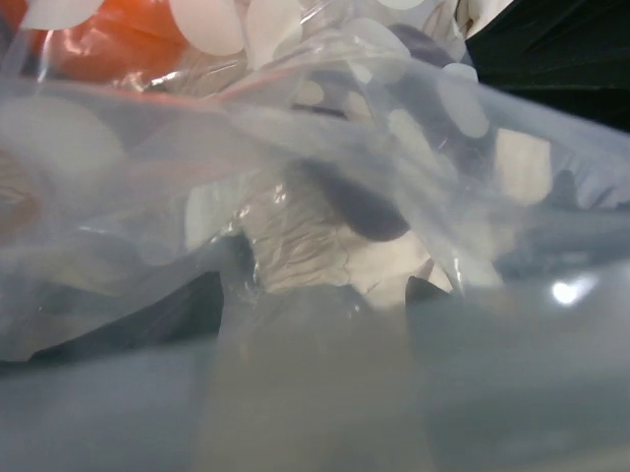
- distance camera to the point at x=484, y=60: 0.18 m.
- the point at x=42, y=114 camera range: 0.15 m.
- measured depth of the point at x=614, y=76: 0.15 m.
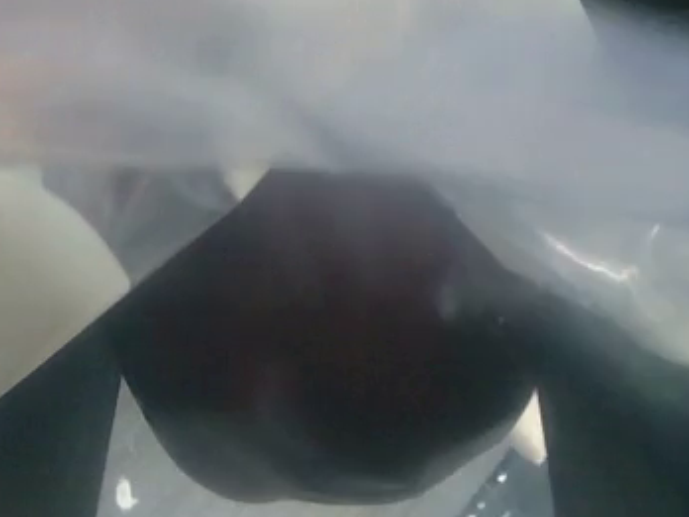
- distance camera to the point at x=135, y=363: 0.12 m.
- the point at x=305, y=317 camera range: 0.10 m.
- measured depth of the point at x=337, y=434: 0.10 m.
